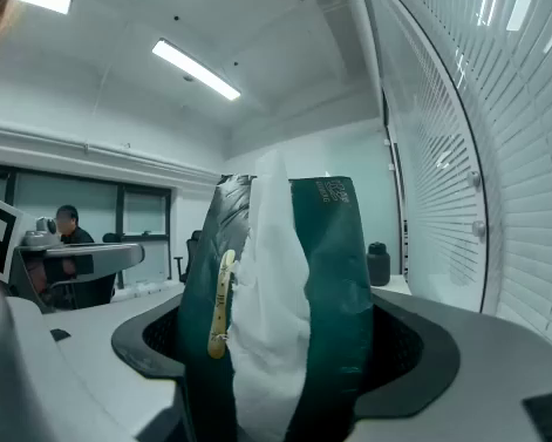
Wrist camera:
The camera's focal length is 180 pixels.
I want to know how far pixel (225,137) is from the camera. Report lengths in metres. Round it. Approximately 3.8 m
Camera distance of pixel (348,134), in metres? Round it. Approximately 2.3 m
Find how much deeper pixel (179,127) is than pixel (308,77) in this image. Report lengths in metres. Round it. Approximately 0.4 m
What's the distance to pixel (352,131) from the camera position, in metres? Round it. Approximately 2.3 m
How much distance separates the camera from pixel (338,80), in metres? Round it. Approximately 2.4 m
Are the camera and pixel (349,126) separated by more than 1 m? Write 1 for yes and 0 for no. 1
